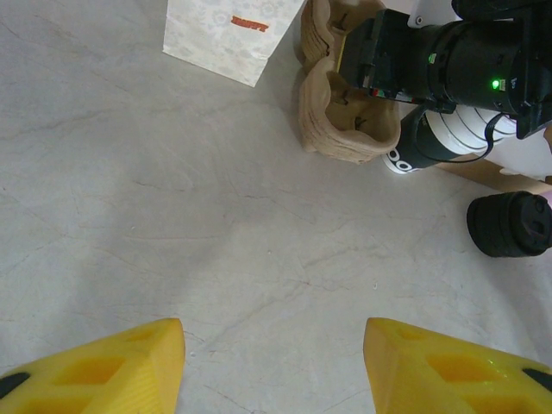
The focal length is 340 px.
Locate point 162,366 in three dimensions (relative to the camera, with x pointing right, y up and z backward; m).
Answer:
(-0.025, -0.036, -0.077)

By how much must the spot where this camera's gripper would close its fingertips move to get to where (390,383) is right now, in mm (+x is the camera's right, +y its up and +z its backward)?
(26, -4, 18)

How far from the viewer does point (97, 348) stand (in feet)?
0.24

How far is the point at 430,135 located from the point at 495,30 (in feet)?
0.53

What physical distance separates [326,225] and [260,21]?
0.22m

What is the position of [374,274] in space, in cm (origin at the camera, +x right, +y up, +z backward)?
(12.3, -7.9, -40.1)

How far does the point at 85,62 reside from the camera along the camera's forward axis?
341mm

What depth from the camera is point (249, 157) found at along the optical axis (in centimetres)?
38.0

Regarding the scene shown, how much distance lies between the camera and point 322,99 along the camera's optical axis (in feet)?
1.10

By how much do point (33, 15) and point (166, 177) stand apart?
207mm

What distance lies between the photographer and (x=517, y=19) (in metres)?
0.20

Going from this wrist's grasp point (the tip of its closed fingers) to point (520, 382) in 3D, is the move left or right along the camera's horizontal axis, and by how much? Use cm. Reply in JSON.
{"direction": "right", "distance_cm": 4.3}

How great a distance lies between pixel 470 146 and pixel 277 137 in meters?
0.21

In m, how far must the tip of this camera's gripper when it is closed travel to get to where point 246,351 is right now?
0.26

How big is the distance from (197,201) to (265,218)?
0.07 meters

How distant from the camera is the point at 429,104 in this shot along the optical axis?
28.9cm

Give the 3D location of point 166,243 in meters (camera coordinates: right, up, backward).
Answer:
(-0.101, -0.034, -0.324)

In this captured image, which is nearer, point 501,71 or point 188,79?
point 501,71

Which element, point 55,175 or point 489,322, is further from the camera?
point 489,322

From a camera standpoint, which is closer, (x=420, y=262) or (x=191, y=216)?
(x=191, y=216)

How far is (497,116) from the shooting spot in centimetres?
29.7

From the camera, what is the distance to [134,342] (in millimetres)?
75

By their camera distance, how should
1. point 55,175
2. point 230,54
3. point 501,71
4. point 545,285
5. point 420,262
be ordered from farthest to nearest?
1. point 545,285
2. point 420,262
3. point 230,54
4. point 55,175
5. point 501,71

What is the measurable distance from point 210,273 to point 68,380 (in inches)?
10.57

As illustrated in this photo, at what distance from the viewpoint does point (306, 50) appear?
0.40 metres

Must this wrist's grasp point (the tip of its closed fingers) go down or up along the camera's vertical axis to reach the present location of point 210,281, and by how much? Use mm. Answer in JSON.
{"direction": "down", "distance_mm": 36}

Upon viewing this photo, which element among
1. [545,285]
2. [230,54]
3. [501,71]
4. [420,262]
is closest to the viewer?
[501,71]
